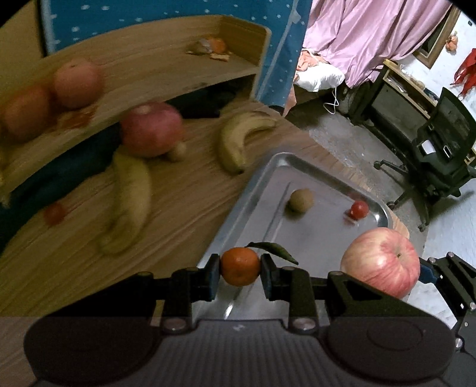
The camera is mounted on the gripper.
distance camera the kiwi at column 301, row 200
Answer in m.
0.240 m

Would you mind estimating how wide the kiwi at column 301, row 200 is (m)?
0.032 m

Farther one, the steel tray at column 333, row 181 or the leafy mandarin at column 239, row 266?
The steel tray

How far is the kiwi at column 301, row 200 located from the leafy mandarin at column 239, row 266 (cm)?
13.0 cm

